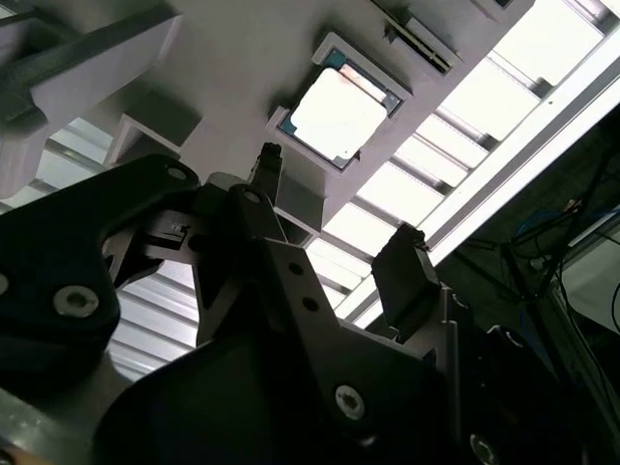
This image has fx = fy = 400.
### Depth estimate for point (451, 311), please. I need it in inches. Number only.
4.3

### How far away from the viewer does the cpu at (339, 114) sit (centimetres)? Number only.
22.0

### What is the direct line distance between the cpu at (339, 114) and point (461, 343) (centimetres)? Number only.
15.8

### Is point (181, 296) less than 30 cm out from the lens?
No.

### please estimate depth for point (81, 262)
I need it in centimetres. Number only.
6.9

